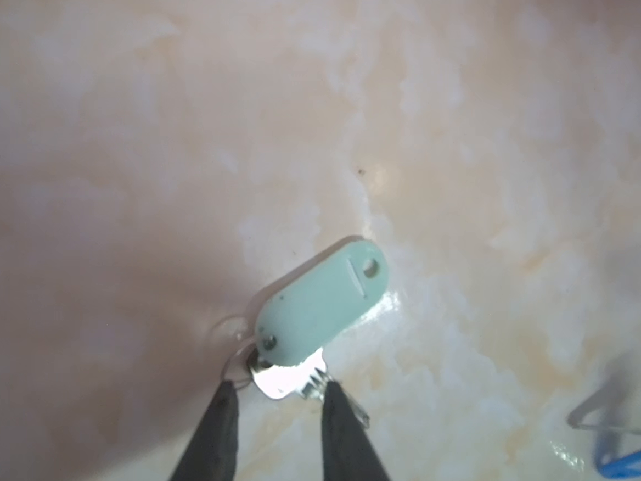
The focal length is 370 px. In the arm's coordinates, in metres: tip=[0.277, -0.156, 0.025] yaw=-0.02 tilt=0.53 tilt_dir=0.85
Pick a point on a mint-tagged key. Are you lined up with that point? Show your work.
Mint-tagged key: at (314, 310)
Where the gripper would land: (258, 365)
Error right in the picture ~ 0.018 m
Error up in the picture ~ 0.013 m
Picture right, in the arm's axes = (cos(yaw), sin(yaw)) = (cos(-0.02), sin(-0.02)) = (1.000, -0.020)
Picture up, in the arm's axes = (-sin(yaw), cos(yaw)) = (0.020, 1.000)
Move = error right * picture right + error up * picture up = 0.018 * (1.000, -0.020) + 0.013 * (0.020, 1.000) = (0.018, 0.013) m
New position = tip + move = (0.277, -0.156) + (0.018, 0.013) = (0.295, -0.143) m
Distance to move = sqrt(0.018**2 + 0.013**2) = 0.022 m
Lined up (within 0.02 m)? 0.022 >= 0.02, so no
